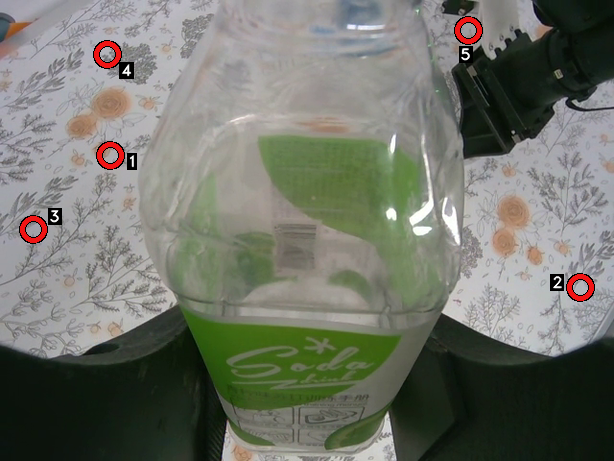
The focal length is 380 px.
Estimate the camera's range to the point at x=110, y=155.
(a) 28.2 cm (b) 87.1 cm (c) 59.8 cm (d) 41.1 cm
d
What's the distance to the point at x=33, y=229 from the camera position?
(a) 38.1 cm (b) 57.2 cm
a
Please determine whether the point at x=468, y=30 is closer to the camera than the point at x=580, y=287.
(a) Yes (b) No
b
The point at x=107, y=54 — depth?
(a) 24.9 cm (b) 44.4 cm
b
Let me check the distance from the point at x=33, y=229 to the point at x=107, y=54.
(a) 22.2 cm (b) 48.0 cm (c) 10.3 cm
a
